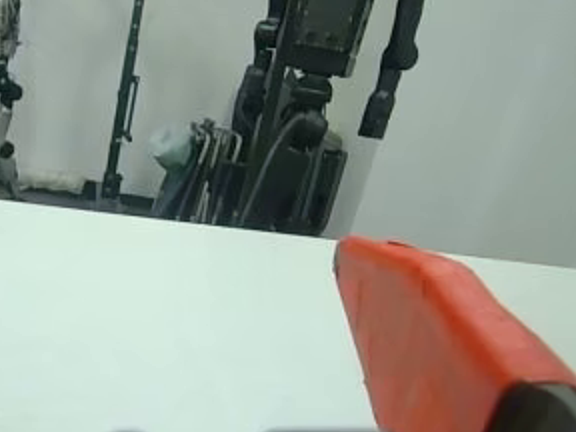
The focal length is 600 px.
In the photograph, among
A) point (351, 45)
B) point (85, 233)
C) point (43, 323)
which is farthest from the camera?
point (351, 45)

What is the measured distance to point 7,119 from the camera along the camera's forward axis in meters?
2.790

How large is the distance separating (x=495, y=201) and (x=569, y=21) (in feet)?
2.823

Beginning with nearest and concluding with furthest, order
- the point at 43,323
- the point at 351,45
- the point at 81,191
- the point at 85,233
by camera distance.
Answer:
the point at 43,323
the point at 85,233
the point at 351,45
the point at 81,191

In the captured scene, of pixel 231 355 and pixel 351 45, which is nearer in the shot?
pixel 231 355

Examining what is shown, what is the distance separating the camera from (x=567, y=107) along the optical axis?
3.452 metres

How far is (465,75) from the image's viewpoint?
128.46 inches

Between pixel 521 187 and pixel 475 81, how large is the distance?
0.603 metres

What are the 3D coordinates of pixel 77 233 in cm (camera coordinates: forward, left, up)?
(55.0, 19.6, -1.3)

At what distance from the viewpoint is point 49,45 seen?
3.042m

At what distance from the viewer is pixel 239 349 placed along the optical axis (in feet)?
1.287

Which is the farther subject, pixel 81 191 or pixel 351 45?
pixel 81 191

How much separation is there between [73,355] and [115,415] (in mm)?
61

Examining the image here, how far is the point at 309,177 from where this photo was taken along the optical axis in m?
2.166

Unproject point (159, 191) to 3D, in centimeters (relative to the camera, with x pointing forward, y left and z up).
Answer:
(329.8, 69.0, 14.8)

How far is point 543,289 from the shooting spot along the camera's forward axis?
0.858 metres

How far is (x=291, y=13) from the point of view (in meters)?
2.212

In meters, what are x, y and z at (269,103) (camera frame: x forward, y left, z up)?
(2.163, 0.071, 0.379)

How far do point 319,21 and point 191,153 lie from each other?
4.027 ft

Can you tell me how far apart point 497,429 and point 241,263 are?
0.530 m

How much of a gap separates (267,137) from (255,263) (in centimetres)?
158.4

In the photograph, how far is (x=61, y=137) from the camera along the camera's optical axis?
3.152m
